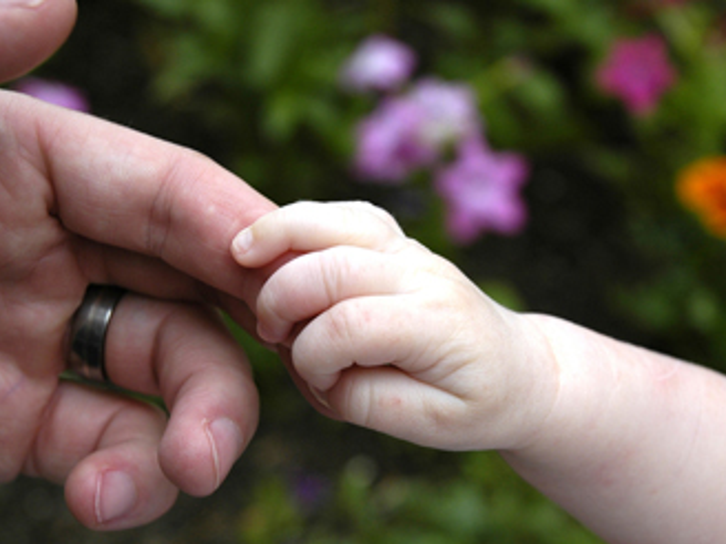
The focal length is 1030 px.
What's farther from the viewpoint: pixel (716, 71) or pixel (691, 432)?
Pixel (716, 71)
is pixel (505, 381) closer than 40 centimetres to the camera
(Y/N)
Y
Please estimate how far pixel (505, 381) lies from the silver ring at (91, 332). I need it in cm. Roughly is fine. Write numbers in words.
Ten centimetres
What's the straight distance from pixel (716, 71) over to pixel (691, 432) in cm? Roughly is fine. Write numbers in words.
Twenty-six centimetres
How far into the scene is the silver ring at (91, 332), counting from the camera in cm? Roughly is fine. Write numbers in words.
Twenty-four centimetres
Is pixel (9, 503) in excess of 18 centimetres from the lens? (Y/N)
Y
